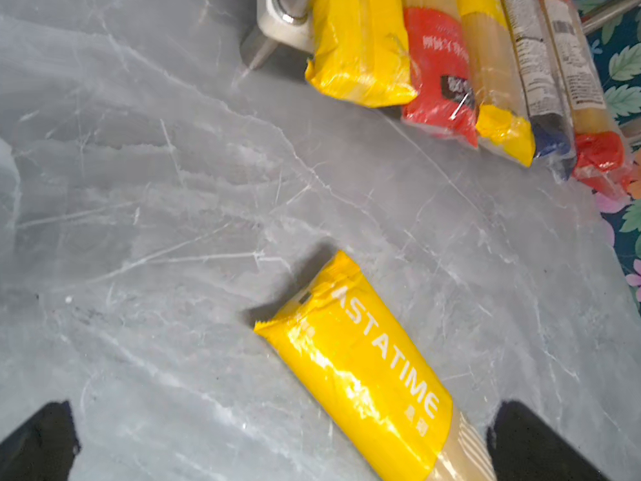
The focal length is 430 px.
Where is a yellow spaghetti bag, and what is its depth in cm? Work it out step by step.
Location: (335, 335)
Endpoints: (365, 457), (446, 389)
Size in pixels = √((446 − 365)² + (457 − 389)²) = 106 px
Actual size ≈ 7.7 cm
Distance from the camera = focal length × actual size / size in pixels = 430 × 7.7 / 106 = 31.2 cm
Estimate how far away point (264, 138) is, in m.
0.355
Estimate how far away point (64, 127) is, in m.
0.275
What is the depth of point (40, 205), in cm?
25.3
